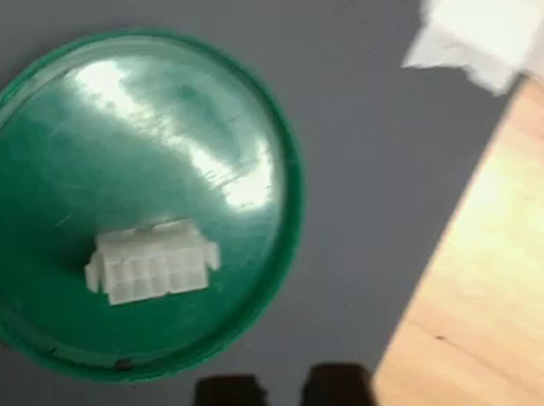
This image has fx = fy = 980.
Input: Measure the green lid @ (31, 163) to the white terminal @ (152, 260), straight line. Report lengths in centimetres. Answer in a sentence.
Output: A straight line from the green lid @ (31, 163) to the white terminal @ (152, 260) would be 4.0 centimetres long.
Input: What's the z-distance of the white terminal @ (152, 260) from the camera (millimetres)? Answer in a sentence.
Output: The distance between the lens and the white terminal @ (152, 260) is 224 millimetres.
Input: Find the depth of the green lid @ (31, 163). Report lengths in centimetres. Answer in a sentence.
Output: The green lid @ (31, 163) sits 23.8 centimetres from the camera.
